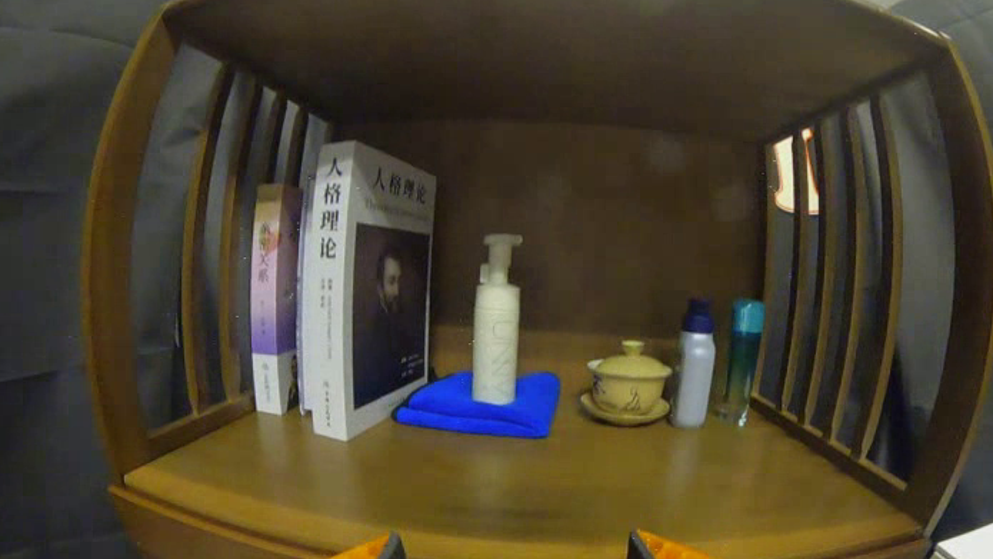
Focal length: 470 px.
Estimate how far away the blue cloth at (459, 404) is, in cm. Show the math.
True size ≈ 13.8 cm
Edges: (405, 404), (556, 404)
Size in pixels = 556 − 405 = 151 px
Distance = focal length × true size / size in pixels = 470 × 13.8 / 151 = 43.0 cm
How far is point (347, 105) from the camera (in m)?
0.430
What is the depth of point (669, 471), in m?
0.323
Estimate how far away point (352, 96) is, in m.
0.405
